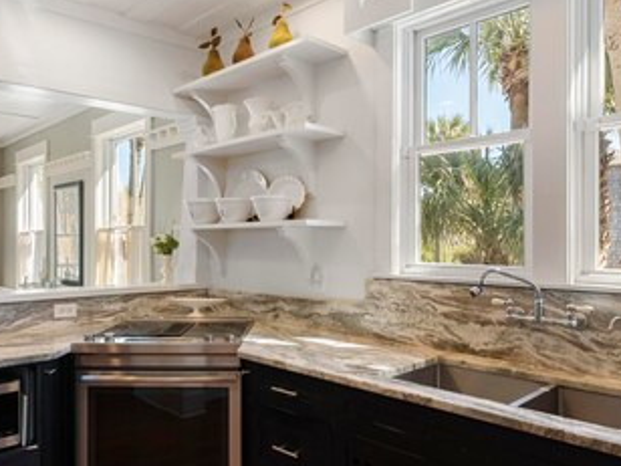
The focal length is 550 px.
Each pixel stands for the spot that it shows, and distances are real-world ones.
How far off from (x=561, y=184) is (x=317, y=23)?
1.56 metres

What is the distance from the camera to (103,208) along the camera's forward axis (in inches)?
193

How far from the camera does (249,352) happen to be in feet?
7.61

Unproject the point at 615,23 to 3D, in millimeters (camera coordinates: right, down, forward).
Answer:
(1110, -767, 2047)

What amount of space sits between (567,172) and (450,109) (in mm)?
671

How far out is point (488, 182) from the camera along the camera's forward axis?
242 cm

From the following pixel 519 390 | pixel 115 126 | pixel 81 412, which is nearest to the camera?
pixel 519 390

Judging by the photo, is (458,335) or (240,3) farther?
(240,3)

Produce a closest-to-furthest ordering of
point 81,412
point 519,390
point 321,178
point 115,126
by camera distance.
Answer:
point 519,390
point 81,412
point 321,178
point 115,126

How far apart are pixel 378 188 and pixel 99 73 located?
1.78m

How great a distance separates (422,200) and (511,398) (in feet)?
3.24

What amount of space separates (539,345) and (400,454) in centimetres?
68

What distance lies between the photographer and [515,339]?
2139mm

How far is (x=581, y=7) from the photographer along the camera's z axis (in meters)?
2.07

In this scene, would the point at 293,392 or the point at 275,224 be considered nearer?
the point at 293,392

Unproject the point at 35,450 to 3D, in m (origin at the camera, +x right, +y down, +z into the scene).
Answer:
(-1.16, 0.91, 2.29)

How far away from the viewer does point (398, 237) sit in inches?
103

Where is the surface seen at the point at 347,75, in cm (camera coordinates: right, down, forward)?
(18, -80, 281)

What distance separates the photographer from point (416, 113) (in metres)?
2.65

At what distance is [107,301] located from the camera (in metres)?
3.18

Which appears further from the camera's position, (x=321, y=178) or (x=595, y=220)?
(x=321, y=178)

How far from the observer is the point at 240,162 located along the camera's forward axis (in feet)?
11.1

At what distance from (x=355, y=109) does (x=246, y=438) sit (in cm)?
163
